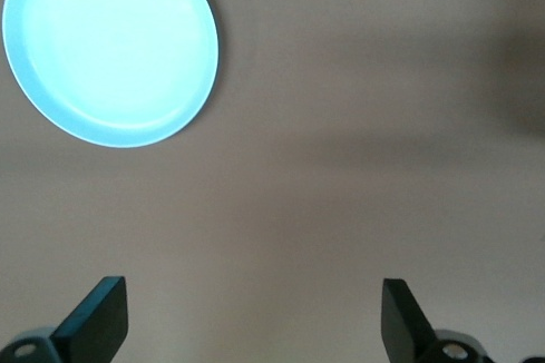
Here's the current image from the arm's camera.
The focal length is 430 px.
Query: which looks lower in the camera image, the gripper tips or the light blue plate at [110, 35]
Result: The gripper tips
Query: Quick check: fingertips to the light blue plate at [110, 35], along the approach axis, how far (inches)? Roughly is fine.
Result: Approximately 9 inches
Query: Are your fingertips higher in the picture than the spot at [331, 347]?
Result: Yes
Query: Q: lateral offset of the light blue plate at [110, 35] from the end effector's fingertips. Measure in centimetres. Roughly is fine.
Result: Left 14 centimetres
